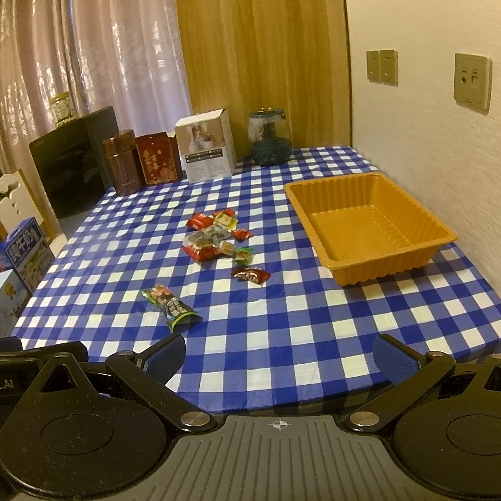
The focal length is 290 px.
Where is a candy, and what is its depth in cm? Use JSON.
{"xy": [255, 275], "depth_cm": 43.3}
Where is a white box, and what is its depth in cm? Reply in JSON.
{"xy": [204, 136], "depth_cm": 71.1}
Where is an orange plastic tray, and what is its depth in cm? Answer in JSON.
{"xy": [367, 230], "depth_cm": 51.7}
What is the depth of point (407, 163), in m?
0.583
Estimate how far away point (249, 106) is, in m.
0.796
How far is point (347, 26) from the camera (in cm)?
64.7
